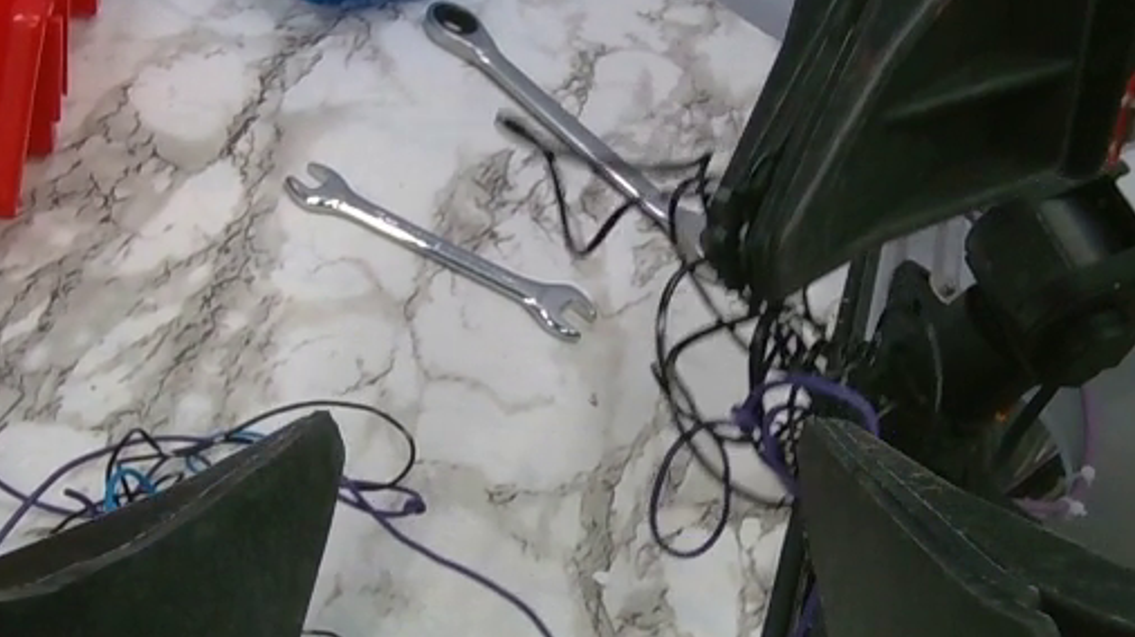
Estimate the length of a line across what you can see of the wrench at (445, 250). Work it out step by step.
Actual size ≈ 12.6 cm
Edge pixels: (316, 185), (568, 313)
Size in pixels = √((568 − 316)² + (313 − 185)²) = 283 px
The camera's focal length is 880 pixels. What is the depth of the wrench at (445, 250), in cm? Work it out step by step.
Depth = focal length × actual size ÷ size in pixels = 880 × 12.6 ÷ 283 = 39.2 cm
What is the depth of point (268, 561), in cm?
11.5
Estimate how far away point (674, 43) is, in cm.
61.2
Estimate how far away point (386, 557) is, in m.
0.311
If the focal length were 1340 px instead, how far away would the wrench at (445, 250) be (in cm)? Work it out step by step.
Depth = focal length × actual size ÷ size in pixels = 1340 × 12.6 ÷ 283 = 59.7 cm
